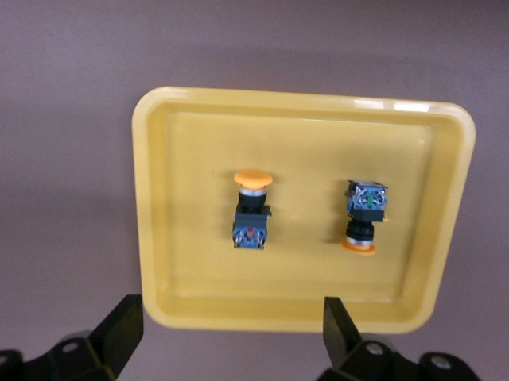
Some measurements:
Looking through the camera, the yellow button near (251,178) is about 31 cm away.
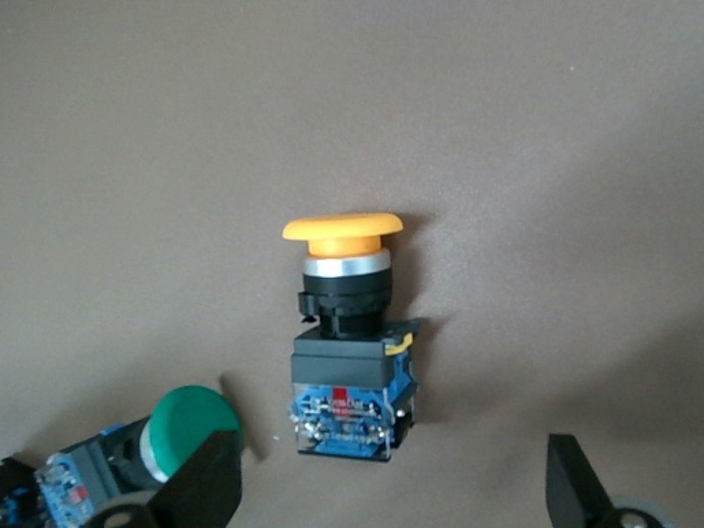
Looking through the camera, the yellow-capped button near (336,237) is about 16 cm away.
